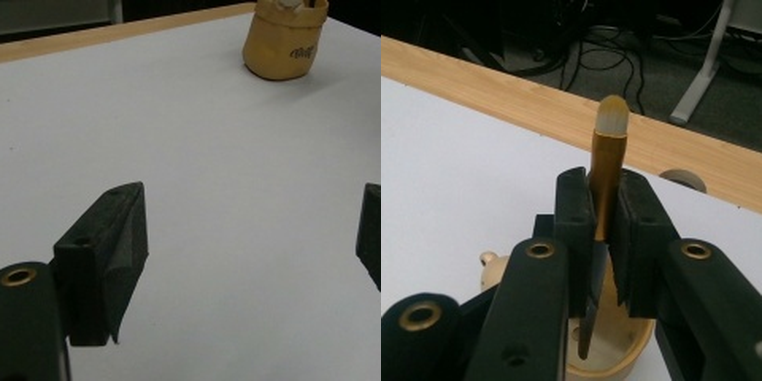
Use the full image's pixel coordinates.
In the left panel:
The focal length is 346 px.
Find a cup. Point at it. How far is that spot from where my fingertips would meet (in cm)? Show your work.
Where the fingertips would meet: pixel (249, 213), depth ~ 11.4 cm
Cup: pixel (283, 42), depth ~ 36.3 cm
Forward = object depth - fingertip depth = 36.3 - 11.4 = 24.9 cm
Right of the fingertips ~ 5.8 cm
Down from the fingertips ~ -16.5 cm
Total distance = sqrt(forward**2 + right**2 + down**2) = sqrt(24.9**2 + 5.8**2 + (-16.5)**2) = 30.4 cm
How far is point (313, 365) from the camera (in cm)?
16.9
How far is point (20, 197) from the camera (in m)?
0.225
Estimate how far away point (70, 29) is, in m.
1.641
